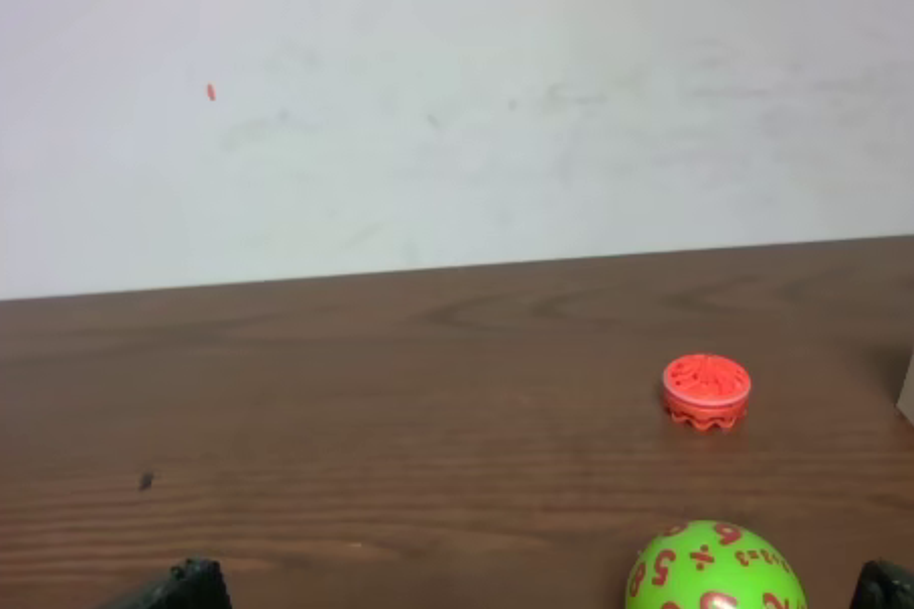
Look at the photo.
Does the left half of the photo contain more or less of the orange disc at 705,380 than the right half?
less
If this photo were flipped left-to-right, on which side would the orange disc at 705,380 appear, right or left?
left
